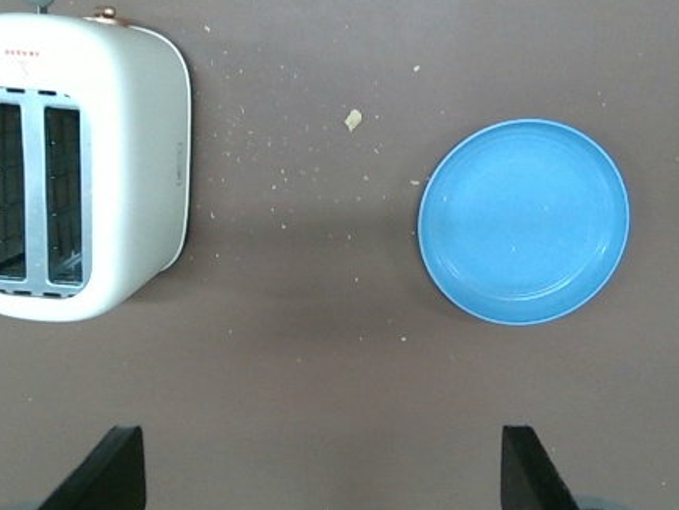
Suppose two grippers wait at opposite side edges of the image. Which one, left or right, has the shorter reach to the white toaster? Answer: left
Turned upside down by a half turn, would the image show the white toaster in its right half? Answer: yes
